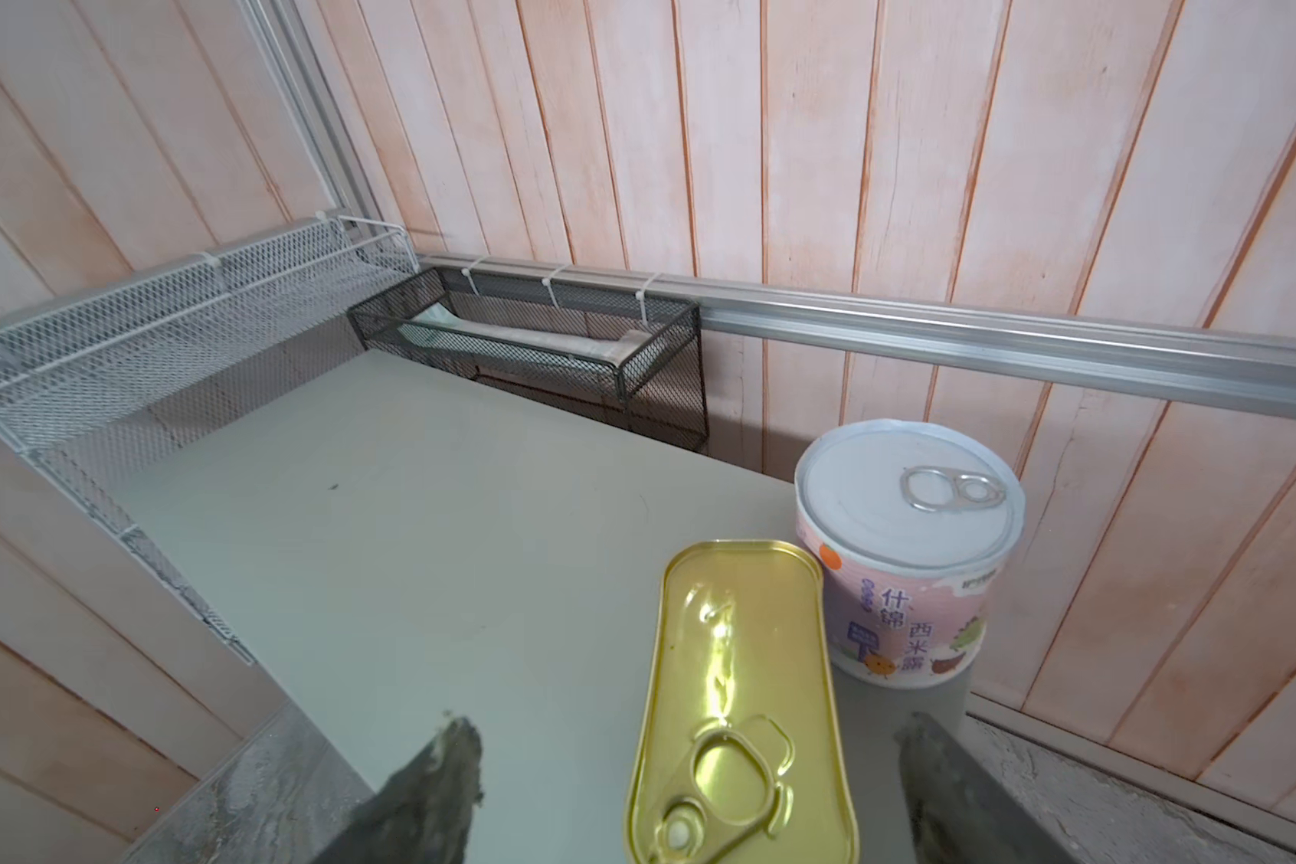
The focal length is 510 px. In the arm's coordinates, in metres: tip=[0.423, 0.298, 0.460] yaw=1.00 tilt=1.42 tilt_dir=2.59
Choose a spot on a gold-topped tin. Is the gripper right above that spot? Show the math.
Gold-topped tin: at (742, 821)
Where the gripper would land: (701, 842)
Offset right in the image ≈ 0.009 m
Offset up in the image ≈ 0.004 m
Image right, in the arm's axes = (cos(yaw), sin(yaw)) = (cos(1.00), sin(1.00)) = (0.540, 0.841)
Image up, in the arm's axes = (-sin(yaw), cos(yaw)) = (-0.841, 0.540)
Move = offset right × image right + offset up × image up = 0.009 × (0.540, 0.841) + 0.004 × (-0.841, 0.540) = (0.001, 0.010) m
New position = tip + move = (0.423, 0.298) + (0.001, 0.010) = (0.424, 0.308) m
Distance to move = √(0.001² + 0.010²) = 0.010 m
Lined up (within 0.02 m)? 0.010 < 0.02, so yes
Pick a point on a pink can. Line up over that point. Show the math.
Pink can: at (911, 505)
Where the gripper would land: (701, 842)
Offset right in the image ≈ 0.076 m
Offset up in the image ≈ 0.085 m
Image right, in the arm's axes = (cos(yaw), sin(yaw)) = (cos(1.00), sin(1.00)) = (0.540, 0.841)
Image up, in the arm's axes = (-sin(yaw), cos(yaw)) = (-0.841, 0.540)
Move = offset right × image right + offset up × image up = 0.076 × (0.540, 0.841) + 0.085 × (-0.841, 0.540) = (-0.030, 0.110) m
New position = tip + move = (0.423, 0.298) + (-0.030, 0.110) = (0.393, 0.408) m
Distance to move = √((-0.030)² + 0.110²) = 0.114 m
Already lined up (within 0.02 m)? 0.114 ≥ 0.02, so no
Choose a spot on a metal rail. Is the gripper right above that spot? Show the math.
Metal rail: at (1202, 358)
Where the gripper would land: (701, 842)
Offset right in the image ≈ 0.284 m
Offset up in the image ≈ 0.210 m
Image right, in the arm's axes = (cos(yaw), sin(yaw)) = (cos(1.00), sin(1.00)) = (0.540, 0.841)
Image up, in the arm's axes = (-sin(yaw), cos(yaw)) = (-0.841, 0.540)
Move = offset right × image right + offset up × image up = 0.284 × (0.540, 0.841) + 0.210 × (-0.841, 0.540) = (-0.023, 0.352) m
New position = tip + move = (0.423, 0.298) + (-0.023, 0.352) = (0.400, 0.650) m
Distance to move = √((-0.023)² + 0.352²) = 0.353 m
Lined up (within 0.02 m)? 0.353 ≥ 0.02, so no
